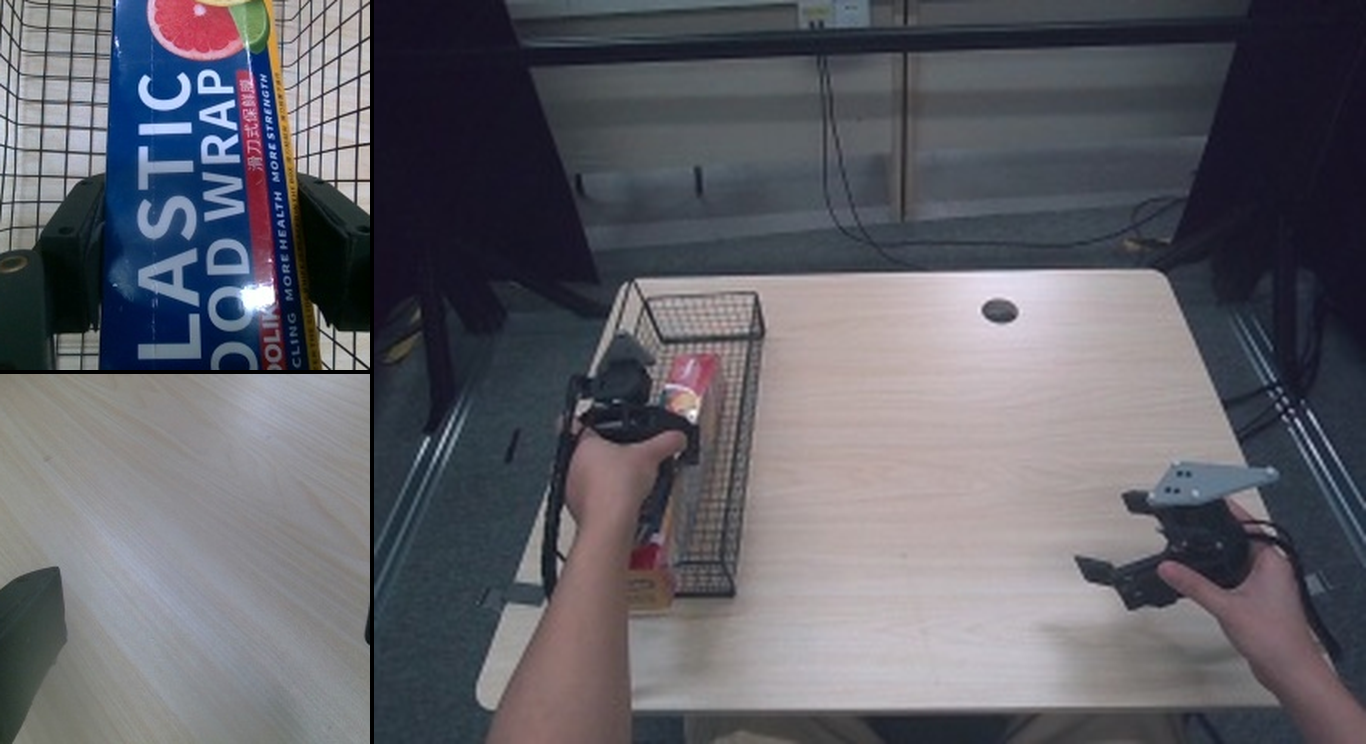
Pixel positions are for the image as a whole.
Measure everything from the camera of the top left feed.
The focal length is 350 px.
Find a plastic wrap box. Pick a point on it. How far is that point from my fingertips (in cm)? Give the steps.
Where the fingertips would meet: pixel (197, 196), depth ≈ 11.2 cm
Plastic wrap box: pixel (198, 185), depth ≈ 7.7 cm
Ahead = object depth - fingertip depth = 7.7 - 11.2 = -3.5 cm
Right of the fingertips ≈ -0.3 cm
Down from the fingertips ≈ -0.5 cm
Total distance = √(ahead² + right² + down²) = √((-3.5)² + (-0.3)² + (-0.5)²) = 3.5 cm
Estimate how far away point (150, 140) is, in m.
0.080
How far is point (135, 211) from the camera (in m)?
0.076
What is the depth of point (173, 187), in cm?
7.7
